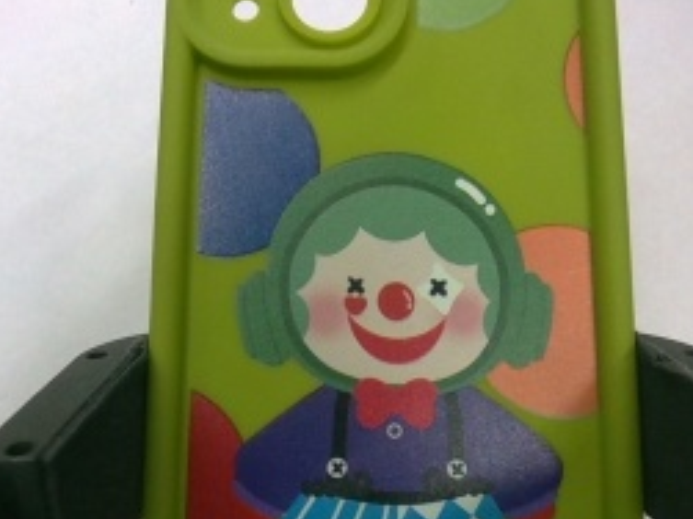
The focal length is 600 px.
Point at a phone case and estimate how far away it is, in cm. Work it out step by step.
Location: (396, 478)
Endpoints: (153, 325), (630, 325)
Size in the image = 630 - 153 = 477 px
True size: about 6.8 cm
Distance from the camera = focal length * true size / size in the image = 600 * 6.8 / 477 = 8.6 cm
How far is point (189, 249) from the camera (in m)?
0.09
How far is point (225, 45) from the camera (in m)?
0.09
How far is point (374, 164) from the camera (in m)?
0.09
